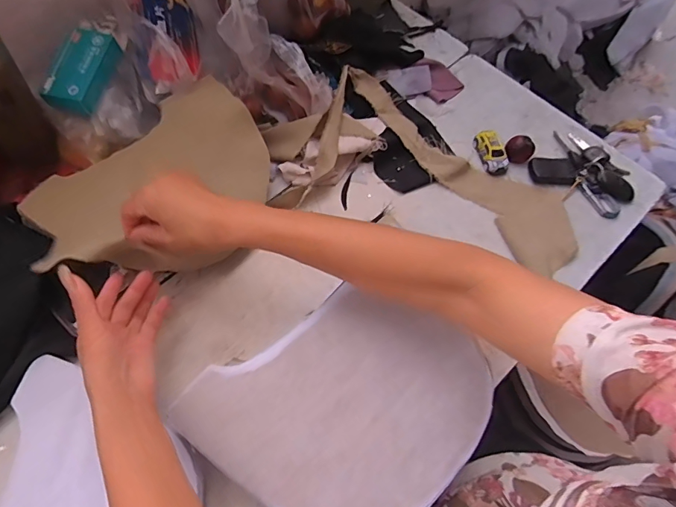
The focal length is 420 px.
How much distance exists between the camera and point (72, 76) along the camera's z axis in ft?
1.540

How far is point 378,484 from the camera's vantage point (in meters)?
0.358

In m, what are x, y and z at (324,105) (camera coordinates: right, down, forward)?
(-0.019, -0.189, 0.539)

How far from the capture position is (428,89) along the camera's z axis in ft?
2.094

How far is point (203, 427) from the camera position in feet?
1.176

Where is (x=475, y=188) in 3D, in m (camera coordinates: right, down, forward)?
(0.179, -0.086, 0.576)

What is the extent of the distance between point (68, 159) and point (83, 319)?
0.927ft

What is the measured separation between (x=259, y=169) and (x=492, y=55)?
94.6cm

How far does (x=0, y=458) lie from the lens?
15.30 inches

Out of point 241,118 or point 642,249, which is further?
point 642,249

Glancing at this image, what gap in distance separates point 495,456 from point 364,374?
0.257 metres

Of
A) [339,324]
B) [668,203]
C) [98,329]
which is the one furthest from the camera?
[668,203]

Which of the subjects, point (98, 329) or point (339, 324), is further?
point (339, 324)

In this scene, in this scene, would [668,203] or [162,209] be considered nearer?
[162,209]

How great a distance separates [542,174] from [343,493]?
1.508 ft

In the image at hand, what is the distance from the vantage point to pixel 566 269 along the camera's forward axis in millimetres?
536

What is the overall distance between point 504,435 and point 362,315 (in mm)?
281

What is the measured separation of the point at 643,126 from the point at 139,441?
4.292 feet

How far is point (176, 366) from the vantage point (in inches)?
17.19

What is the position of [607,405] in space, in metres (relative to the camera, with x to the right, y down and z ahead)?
(0.156, 0.089, 0.265)

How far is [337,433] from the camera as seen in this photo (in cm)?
37.0

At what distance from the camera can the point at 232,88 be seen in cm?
53.6

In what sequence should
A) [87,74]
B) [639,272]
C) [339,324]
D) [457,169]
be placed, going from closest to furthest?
[339,324]
[87,74]
[457,169]
[639,272]
